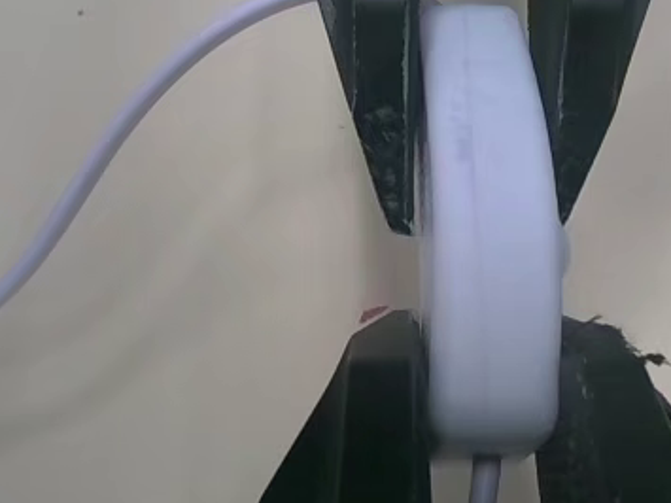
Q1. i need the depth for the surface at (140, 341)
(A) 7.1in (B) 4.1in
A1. A

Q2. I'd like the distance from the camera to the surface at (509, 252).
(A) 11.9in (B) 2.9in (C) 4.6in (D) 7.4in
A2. B

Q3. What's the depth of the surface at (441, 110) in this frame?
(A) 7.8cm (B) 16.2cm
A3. A

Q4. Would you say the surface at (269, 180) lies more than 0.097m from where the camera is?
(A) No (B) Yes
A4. B

